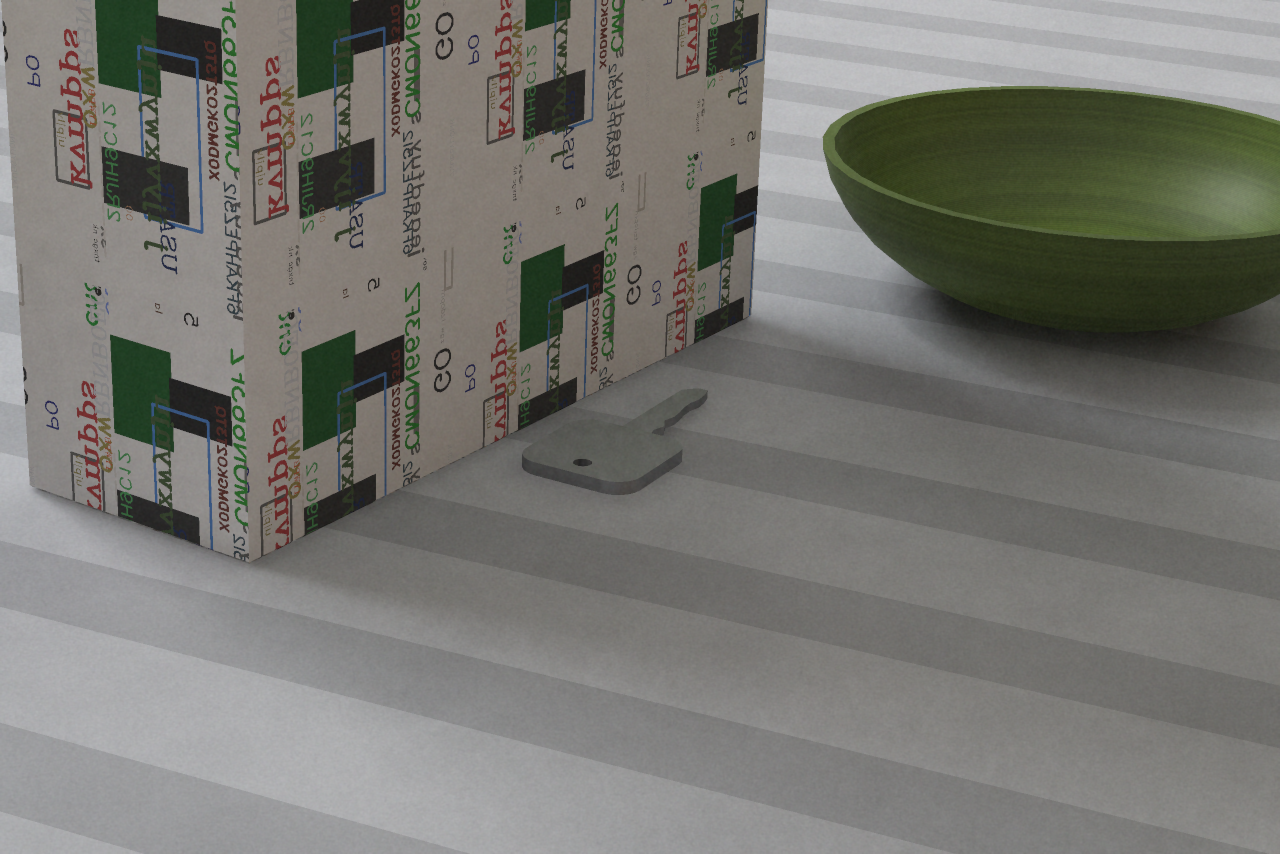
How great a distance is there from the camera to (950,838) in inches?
16.17

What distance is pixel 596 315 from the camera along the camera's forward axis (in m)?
0.575

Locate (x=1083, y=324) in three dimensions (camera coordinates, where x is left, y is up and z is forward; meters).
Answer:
(-0.105, 0.024, 0.615)

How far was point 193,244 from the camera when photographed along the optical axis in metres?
0.477

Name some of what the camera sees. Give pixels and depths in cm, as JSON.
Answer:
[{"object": "key", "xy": [614, 449], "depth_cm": 54.6}]

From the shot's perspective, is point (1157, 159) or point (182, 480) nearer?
point (182, 480)

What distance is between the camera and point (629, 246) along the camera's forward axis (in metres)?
0.580

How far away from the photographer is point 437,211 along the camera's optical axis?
517 mm

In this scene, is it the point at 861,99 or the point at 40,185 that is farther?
the point at 861,99

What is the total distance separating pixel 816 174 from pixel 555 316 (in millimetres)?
207

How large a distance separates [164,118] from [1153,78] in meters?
0.477

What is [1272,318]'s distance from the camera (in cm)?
64.7

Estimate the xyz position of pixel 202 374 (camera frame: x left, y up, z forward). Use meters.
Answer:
(0.082, 0.010, 0.486)

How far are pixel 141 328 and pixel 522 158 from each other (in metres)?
0.091

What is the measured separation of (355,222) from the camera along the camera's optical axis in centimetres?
49.6

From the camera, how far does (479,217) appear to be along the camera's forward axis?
529 millimetres

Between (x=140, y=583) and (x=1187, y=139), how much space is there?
13.31 inches

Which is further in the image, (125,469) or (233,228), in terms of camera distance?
(125,469)
